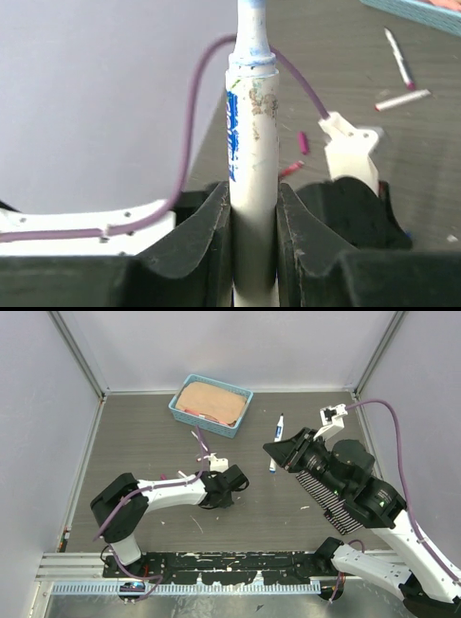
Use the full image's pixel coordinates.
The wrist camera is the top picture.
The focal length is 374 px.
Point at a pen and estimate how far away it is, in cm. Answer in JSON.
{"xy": [251, 138], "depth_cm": 10.3}
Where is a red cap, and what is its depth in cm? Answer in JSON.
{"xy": [289, 169], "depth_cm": 65.8}
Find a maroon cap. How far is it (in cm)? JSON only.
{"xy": [302, 142], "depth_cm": 65.4}
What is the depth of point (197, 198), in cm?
32.1
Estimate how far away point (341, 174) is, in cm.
40.2
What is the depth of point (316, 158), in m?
0.628
